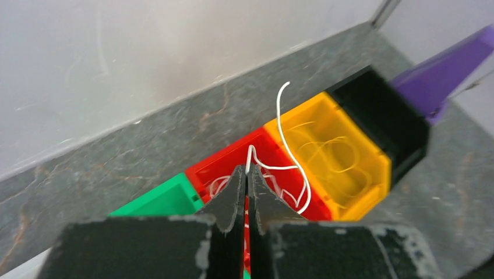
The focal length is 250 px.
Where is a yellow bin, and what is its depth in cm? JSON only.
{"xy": [345, 164], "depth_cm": 40.9}
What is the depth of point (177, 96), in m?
0.42
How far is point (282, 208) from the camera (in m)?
0.09
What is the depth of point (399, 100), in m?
0.41
